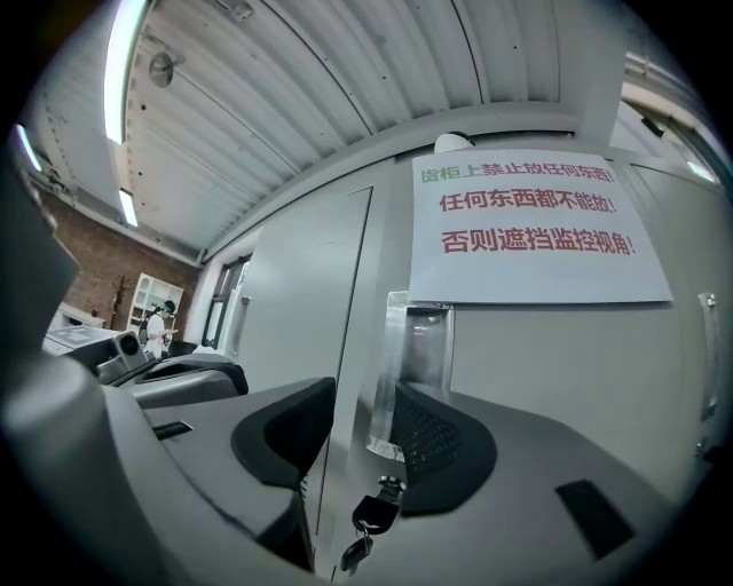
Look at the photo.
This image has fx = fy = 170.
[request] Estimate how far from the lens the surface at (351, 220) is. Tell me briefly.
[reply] Relative to the camera, the surface at (351, 220) sits at a depth of 0.190 m.
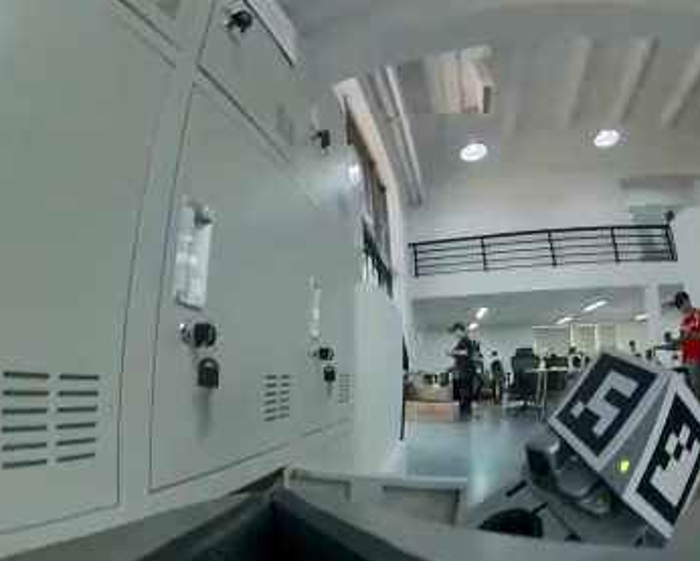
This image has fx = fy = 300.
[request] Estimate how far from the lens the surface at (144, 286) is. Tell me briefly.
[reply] Relative to the camera, the surface at (144, 286) sits at a depth of 0.208 m.
